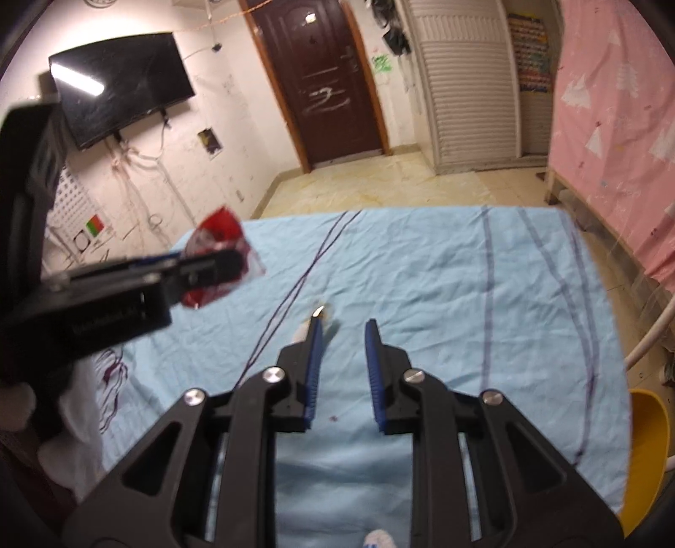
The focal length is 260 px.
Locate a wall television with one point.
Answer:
(122, 97)

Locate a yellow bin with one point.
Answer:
(646,455)

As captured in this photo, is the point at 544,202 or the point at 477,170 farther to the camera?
the point at 477,170

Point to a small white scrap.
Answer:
(301,332)

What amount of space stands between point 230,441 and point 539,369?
6.74 inches

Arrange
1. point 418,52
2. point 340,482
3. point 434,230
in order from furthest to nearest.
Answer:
point 418,52 → point 434,230 → point 340,482

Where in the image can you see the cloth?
[464, 295]

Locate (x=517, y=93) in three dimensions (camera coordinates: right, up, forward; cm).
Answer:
(126.8, 125.3, 124.2)

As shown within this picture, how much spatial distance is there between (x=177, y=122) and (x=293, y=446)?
1720 millimetres

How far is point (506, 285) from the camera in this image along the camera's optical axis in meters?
0.173

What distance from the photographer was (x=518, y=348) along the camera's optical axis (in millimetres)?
138

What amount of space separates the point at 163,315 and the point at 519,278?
8.92 inches

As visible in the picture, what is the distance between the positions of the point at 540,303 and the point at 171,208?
1.486 metres

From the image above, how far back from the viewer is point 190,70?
119.5 centimetres

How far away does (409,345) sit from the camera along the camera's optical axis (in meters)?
0.167

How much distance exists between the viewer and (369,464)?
113mm

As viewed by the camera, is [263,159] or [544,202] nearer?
[544,202]

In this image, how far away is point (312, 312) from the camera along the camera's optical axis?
0.692ft

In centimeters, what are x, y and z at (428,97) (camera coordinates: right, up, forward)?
(58.3, 113.8, 141.8)

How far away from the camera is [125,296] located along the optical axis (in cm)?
6.2

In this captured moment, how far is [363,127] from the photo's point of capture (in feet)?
7.202
